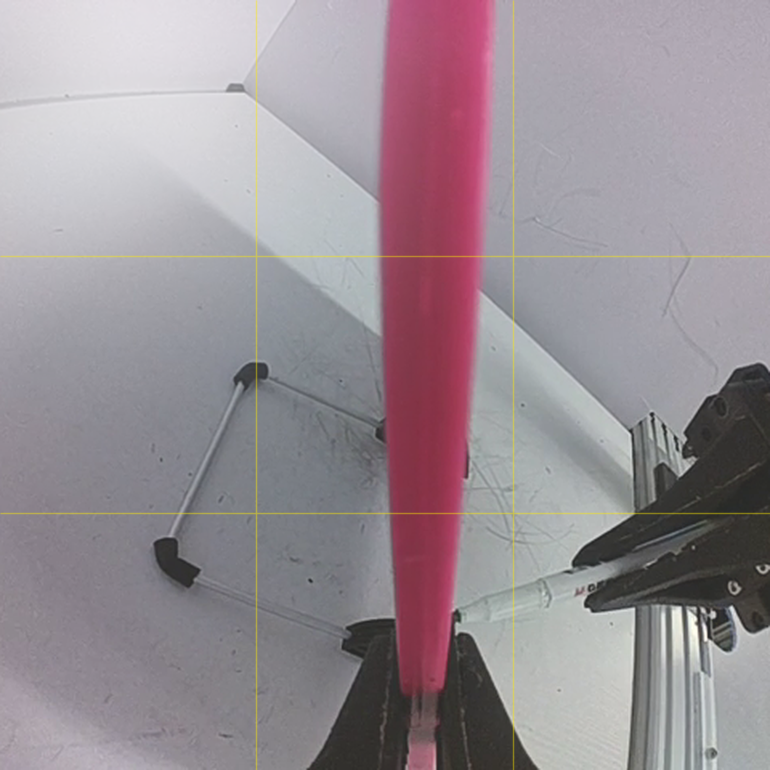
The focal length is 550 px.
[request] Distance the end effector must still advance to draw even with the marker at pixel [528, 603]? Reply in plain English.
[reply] Looking down the gripper's axis, the fingertips are behind the marker at pixel [528, 603] by 4.7 cm.
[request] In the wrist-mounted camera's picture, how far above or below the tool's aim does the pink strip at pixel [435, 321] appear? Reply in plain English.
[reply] Relative to where the jaws point in the wrist view, the pink strip at pixel [435, 321] is 7.5 cm up.
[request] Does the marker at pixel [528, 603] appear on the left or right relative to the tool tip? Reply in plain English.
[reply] Relative to my fingers, the marker at pixel [528, 603] is on my right.
